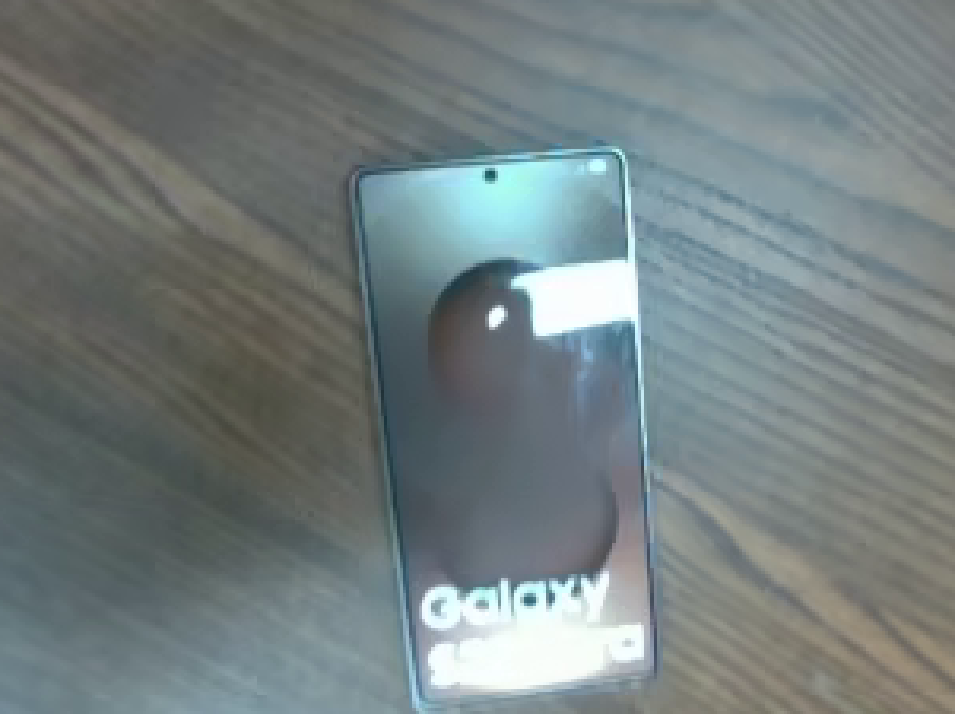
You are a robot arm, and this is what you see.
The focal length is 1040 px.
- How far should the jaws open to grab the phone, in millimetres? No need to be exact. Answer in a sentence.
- The phone is approximately 77 millimetres in width.
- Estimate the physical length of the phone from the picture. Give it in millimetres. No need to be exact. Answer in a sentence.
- In the real world, the longest dimension of the phone is about 163 millimetres.
